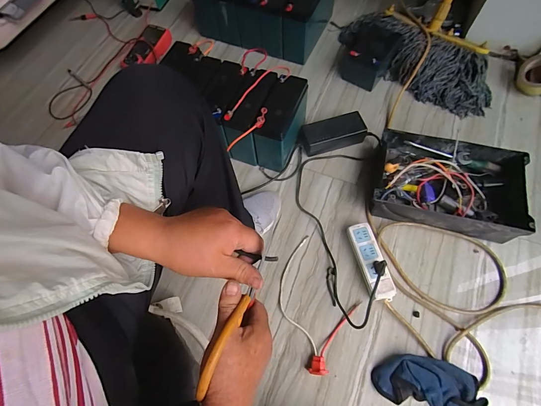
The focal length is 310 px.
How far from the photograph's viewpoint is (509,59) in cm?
99.1

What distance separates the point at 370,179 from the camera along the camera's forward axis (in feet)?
2.653

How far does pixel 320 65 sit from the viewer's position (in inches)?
40.59

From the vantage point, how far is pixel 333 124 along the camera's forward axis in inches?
33.31

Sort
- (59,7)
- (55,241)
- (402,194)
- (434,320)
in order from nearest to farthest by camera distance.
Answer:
(55,241) → (434,320) → (402,194) → (59,7)

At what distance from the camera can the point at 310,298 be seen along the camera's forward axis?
0.697m

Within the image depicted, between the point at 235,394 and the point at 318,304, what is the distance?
43.3 centimetres

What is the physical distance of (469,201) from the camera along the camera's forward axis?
76.3 centimetres

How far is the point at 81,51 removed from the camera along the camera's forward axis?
1122 millimetres

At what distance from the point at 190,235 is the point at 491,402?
0.676 m

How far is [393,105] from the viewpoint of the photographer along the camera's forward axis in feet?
3.034

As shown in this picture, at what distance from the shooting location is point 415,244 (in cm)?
74.3

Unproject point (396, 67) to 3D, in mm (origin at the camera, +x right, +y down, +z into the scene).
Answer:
(391, -422, 960)

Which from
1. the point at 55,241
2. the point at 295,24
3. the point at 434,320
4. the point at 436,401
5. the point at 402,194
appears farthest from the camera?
the point at 295,24

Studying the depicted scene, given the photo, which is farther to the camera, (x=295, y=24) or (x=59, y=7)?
(x=59, y=7)

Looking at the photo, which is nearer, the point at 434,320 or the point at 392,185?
the point at 434,320

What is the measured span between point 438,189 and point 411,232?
0.424 ft

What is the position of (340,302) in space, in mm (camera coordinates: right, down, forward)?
(157, 222, 687)

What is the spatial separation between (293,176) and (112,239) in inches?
23.04

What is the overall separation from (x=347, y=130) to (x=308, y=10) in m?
0.365

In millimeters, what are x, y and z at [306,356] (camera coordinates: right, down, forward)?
(76, 323, 649)

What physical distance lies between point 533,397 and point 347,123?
2.334 feet

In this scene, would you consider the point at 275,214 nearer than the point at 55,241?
No
